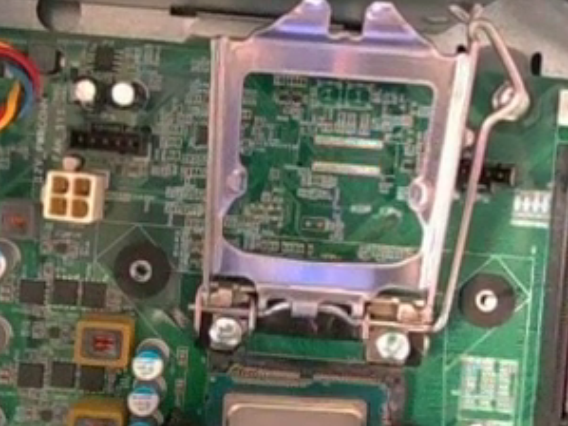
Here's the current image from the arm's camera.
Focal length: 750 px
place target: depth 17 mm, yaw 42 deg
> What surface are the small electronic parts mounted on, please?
A green circuit board
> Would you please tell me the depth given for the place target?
The depth given for the place target is 17 mm.
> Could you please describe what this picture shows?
It shows a close-up of a green circuit board with an open metal processor socket frame, a raised wire lever and various small electronic components.
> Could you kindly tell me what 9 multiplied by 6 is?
54
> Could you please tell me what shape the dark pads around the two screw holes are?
Round, like rings
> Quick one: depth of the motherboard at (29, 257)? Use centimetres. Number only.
16.3
